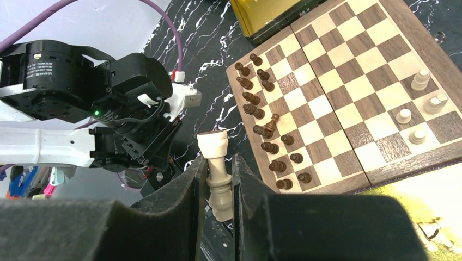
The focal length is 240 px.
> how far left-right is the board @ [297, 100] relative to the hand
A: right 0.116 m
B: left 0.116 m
A
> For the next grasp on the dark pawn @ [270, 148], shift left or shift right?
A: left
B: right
B
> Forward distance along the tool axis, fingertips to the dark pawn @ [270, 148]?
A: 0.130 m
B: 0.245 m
A
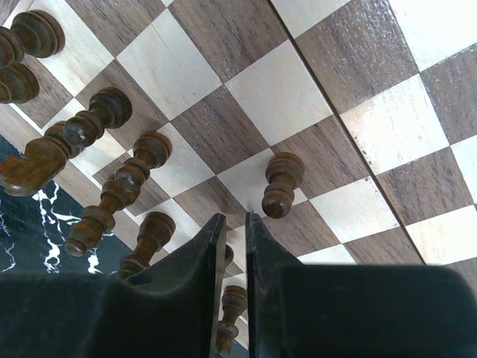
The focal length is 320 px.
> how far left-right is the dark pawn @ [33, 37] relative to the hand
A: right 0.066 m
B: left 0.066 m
B
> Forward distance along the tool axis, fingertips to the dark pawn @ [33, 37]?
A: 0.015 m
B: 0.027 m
B
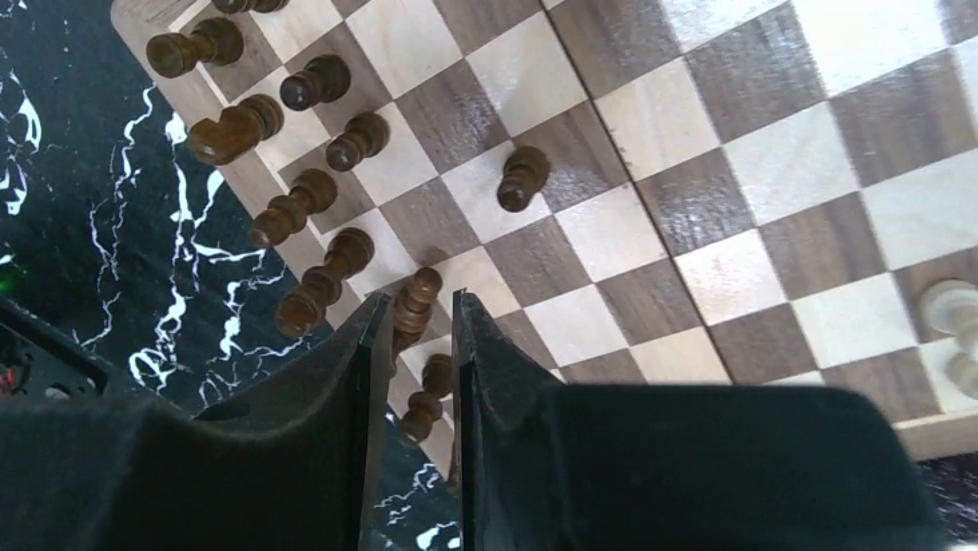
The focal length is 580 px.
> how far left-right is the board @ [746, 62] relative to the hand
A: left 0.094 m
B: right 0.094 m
B
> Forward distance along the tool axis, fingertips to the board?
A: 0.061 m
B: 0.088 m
A
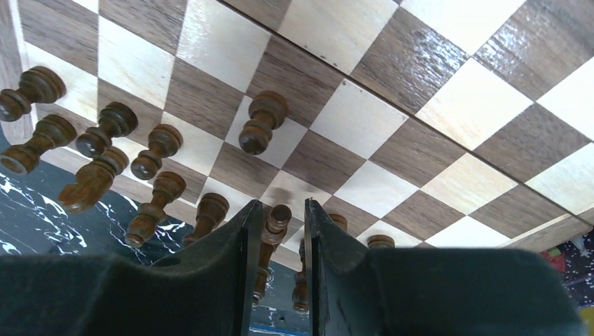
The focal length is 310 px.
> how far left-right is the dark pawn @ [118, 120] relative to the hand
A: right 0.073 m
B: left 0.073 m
B
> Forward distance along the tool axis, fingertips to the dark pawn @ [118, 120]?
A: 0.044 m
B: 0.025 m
B
